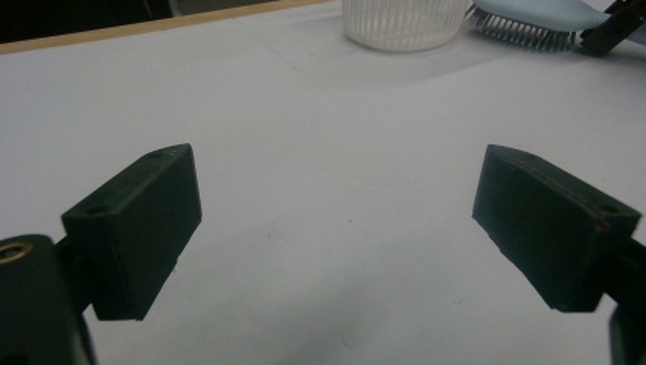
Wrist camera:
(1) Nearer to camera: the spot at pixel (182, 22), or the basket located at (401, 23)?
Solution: For the spot at pixel (182, 22) versus the basket located at (401, 23), closer to the camera is the basket located at (401, 23).
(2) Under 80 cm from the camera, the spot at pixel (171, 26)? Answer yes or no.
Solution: Yes.
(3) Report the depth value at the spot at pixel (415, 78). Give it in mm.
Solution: From where the picture was taken, the spot at pixel (415, 78) is about 287 mm away.
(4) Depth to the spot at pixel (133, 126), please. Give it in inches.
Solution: From the viewpoint of this photo, the spot at pixel (133, 126) is 8.9 in away.
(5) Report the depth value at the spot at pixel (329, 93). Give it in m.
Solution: The spot at pixel (329, 93) appears at a camera distance of 0.265 m.
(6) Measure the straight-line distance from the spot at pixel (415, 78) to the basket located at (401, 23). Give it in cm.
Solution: A string stretched from the spot at pixel (415, 78) to the basket located at (401, 23) would measure 5.6 cm.
